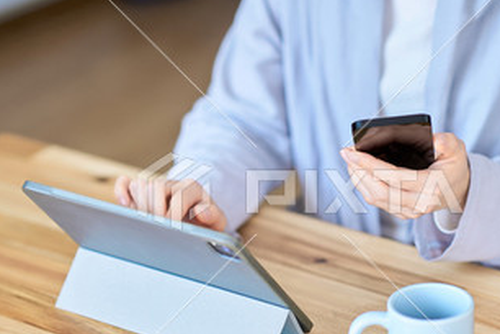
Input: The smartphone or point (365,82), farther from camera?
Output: point (365,82)
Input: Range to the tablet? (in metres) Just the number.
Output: 1.18
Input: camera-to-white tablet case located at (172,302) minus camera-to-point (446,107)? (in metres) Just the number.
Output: -0.25
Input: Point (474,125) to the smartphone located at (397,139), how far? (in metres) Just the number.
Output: 0.31
